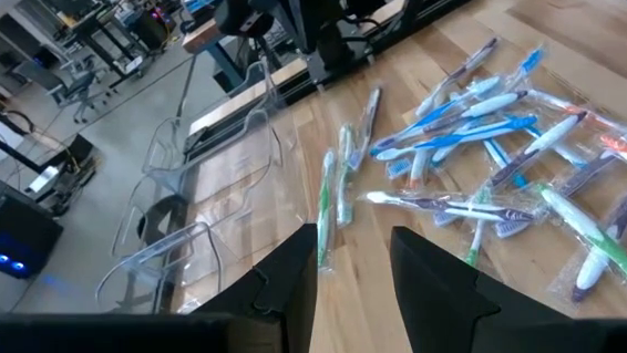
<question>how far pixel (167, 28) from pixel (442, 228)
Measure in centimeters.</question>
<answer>That's roughly 632.9 centimeters.</answer>
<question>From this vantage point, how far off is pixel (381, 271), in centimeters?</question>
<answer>37.9 centimeters from the camera.</answer>
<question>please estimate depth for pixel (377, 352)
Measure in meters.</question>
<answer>It's 0.326 meters away.</answer>
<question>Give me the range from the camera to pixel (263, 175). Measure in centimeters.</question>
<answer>61.7 centimeters.</answer>
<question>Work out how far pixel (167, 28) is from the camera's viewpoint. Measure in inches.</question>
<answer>It's about 225.2 inches away.</answer>
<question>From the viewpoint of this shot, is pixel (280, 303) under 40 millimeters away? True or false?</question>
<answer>False</answer>
